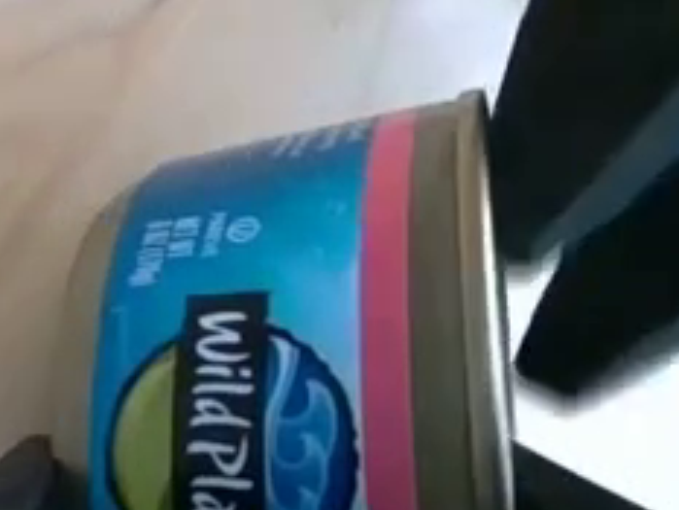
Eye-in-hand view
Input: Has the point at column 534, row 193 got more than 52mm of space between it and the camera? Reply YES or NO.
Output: YES
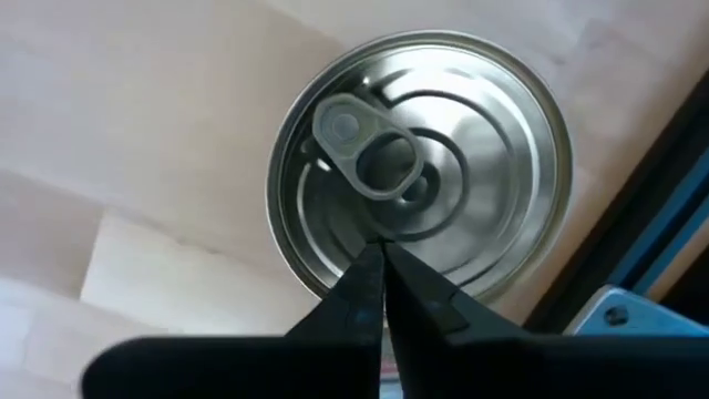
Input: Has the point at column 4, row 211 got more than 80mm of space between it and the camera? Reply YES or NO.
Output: YES
